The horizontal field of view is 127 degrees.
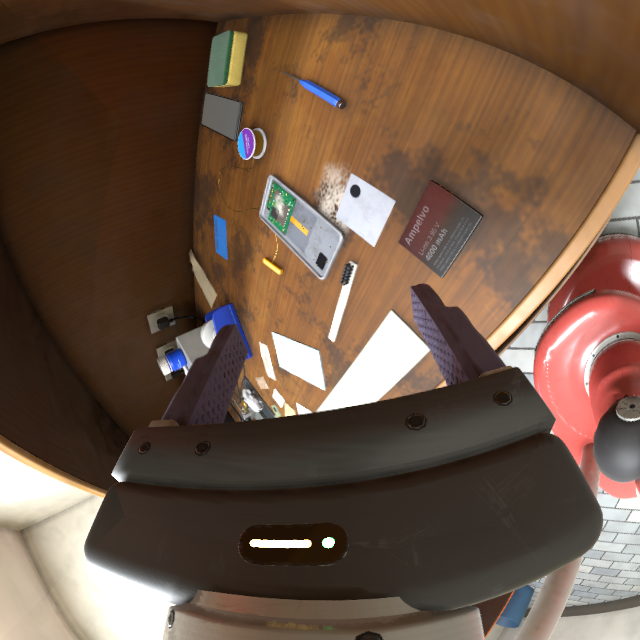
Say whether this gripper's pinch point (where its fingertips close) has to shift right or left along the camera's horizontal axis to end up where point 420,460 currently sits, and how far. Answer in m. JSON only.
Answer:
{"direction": "right", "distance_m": 0.017}

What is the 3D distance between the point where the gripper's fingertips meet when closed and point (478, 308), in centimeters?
15.8

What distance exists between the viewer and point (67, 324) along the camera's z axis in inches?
20.82

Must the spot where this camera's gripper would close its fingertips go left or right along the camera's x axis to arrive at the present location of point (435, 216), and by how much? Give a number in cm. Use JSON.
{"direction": "right", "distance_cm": 9.6}

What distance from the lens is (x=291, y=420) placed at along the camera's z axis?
0.065 m

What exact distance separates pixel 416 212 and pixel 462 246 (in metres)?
0.051

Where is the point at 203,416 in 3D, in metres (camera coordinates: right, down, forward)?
(-0.045, 0.037, 0.101)

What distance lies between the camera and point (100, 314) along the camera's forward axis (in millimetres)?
596

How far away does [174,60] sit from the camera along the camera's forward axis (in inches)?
12.50

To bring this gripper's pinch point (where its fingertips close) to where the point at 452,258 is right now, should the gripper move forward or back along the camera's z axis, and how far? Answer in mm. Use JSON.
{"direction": "forward", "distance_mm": 74}

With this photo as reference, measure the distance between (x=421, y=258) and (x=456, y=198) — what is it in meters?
0.066

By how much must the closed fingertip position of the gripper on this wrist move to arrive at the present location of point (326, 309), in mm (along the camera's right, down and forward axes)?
(6, -14, 233)

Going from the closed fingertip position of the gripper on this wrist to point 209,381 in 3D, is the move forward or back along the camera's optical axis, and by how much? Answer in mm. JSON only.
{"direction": "back", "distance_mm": 40}

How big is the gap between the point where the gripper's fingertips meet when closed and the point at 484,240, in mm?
155

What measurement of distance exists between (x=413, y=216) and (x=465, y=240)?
53mm

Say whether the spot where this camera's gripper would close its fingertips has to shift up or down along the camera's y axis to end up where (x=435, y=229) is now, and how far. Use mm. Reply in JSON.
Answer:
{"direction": "up", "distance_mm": 79}

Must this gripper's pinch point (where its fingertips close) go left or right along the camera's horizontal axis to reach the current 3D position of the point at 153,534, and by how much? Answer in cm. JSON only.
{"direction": "left", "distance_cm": 3.6}

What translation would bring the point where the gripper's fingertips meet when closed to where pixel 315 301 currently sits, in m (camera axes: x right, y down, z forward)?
(-0.009, -0.026, 0.244)

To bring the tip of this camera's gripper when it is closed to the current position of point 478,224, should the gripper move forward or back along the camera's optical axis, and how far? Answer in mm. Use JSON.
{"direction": "forward", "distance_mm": 49}

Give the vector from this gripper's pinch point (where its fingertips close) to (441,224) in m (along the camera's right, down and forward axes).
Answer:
(0.101, -0.082, 0.070)
